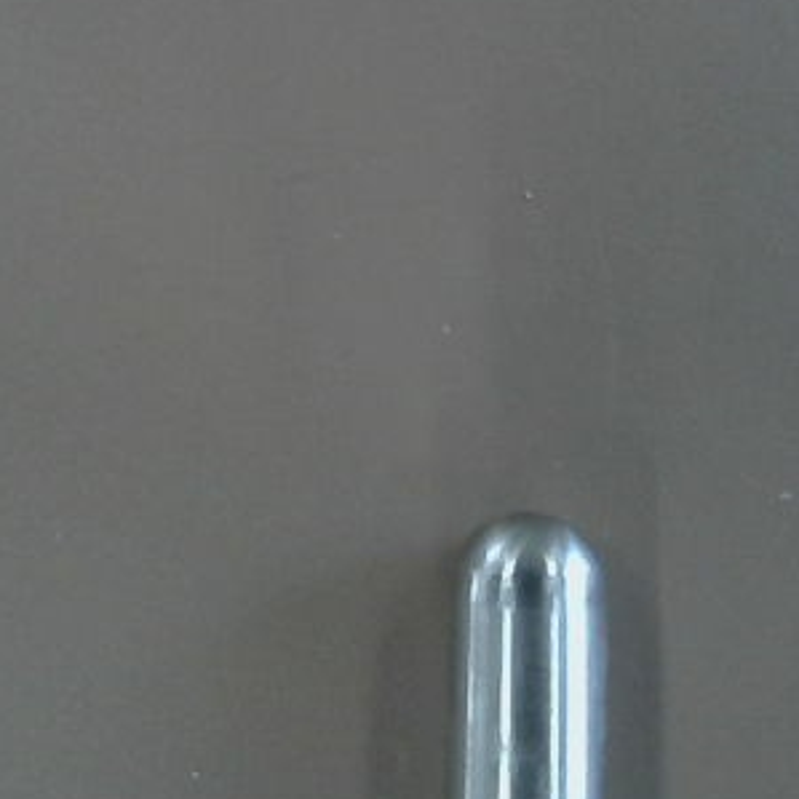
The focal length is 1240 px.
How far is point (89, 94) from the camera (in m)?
0.219
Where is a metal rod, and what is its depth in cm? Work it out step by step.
Pixel: (535, 725)
Endpoints: (454, 718), (604, 720)
Size in pixels = √((604 - 454)² + (720 - 718)²) = 150 px
Actual size ≈ 2.3 cm
Distance = focal length · actual size / size in pixels = 1240 · 2.3 / 150 = 19.0 cm
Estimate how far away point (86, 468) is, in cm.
21.5
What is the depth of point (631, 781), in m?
0.206
